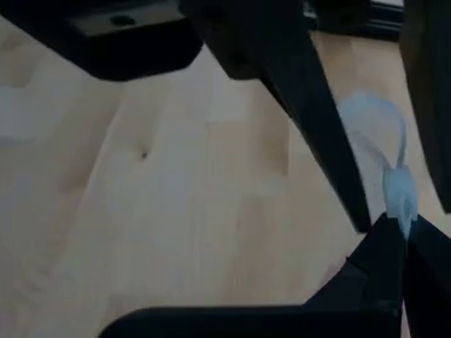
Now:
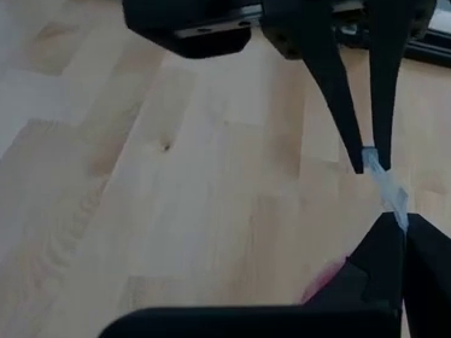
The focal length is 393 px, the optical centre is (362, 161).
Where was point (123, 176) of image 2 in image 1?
[99, 189]
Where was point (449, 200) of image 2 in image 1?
hidden
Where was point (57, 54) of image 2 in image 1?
[22, 66]
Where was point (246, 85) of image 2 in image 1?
[226, 82]
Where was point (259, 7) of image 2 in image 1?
moved
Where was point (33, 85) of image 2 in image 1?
out of view
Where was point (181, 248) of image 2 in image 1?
[165, 259]
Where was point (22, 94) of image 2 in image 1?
out of view
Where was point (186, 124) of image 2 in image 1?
[164, 129]
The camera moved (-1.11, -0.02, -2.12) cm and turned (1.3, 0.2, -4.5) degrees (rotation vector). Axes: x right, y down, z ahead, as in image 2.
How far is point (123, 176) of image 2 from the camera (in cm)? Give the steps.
In image 1: (99, 189)
Lens distortion: small
Without the rotation = (99, 189) rotated by (-1.3, -0.2, 4.5) degrees = (95, 177)
Disparity in x = 95 - 123 = -28 px
Pixels from centre = 95 - 362 = -267 px
Depth = (focal length * move right - pixels from centre * move ahead) / disparity = (393 * (-1.11) - (-267) * (-2.12)) / (-28) = (-436.23 - 566.04) / (-28) = -1002.27 / (-28) = 35.8 cm
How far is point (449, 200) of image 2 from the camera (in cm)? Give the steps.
In image 1: hidden, so can't triangulate
Depth ~ 45.6 cm
